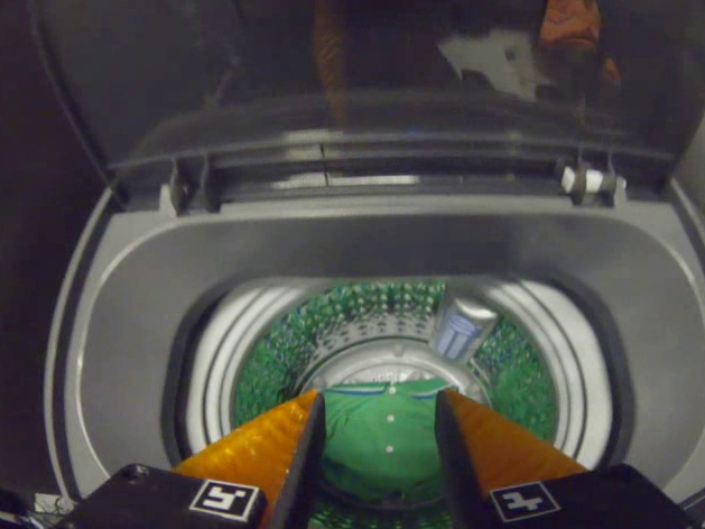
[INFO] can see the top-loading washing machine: yes
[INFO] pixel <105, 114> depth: 15.7 centimetres
